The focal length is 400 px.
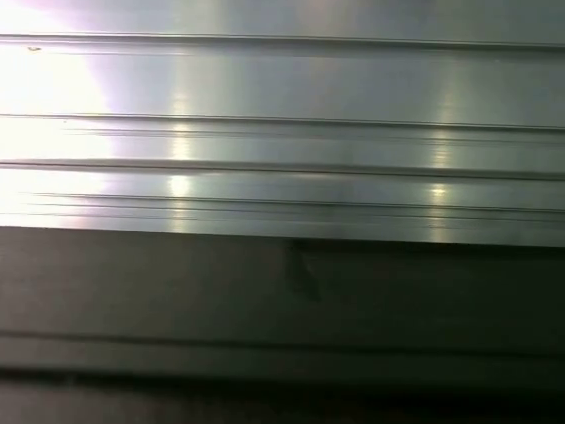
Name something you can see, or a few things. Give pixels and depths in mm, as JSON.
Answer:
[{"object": "ribbed aluminium table", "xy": [277, 94], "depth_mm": 205}]

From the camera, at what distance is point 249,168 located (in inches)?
8.82

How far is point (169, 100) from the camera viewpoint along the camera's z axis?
0.668 ft

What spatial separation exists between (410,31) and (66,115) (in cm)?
18.1

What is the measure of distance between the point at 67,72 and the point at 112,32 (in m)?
0.032

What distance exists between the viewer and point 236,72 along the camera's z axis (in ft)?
0.660

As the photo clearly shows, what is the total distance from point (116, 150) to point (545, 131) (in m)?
0.233

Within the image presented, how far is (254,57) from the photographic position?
0.199 metres

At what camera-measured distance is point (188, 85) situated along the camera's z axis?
20.2 centimetres

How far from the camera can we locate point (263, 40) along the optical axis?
19.6 cm

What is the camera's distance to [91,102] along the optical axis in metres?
0.205

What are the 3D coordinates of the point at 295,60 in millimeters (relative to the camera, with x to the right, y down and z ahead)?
(6, -75, 199)

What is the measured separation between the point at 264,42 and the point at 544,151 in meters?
0.164

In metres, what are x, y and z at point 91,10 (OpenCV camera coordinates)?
(-0.095, -0.100, 0.196)

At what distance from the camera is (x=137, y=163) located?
22.3 cm
